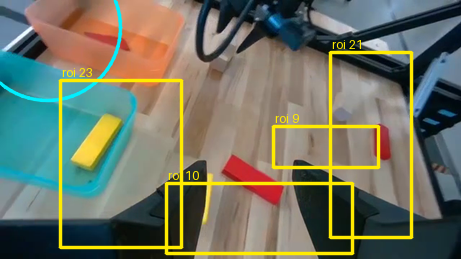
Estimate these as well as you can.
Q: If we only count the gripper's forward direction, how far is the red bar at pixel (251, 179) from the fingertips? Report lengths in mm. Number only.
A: 192
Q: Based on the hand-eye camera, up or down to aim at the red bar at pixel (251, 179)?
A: down
